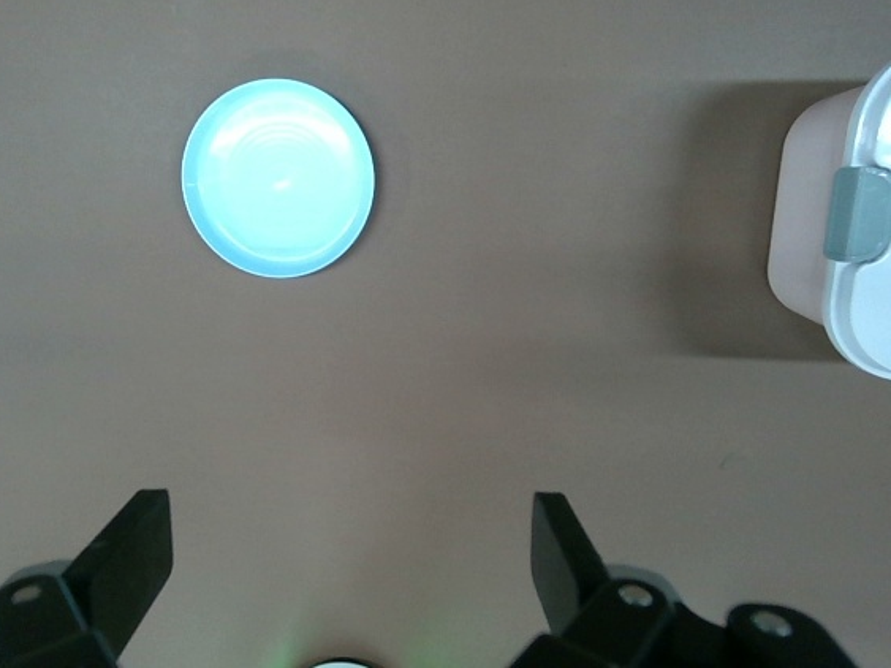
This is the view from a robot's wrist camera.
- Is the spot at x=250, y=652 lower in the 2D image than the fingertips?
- yes
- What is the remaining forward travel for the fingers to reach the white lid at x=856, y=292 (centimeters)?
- 26.7 cm
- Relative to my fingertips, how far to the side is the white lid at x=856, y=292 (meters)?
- 0.338 m to the right
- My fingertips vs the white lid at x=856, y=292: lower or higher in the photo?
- lower
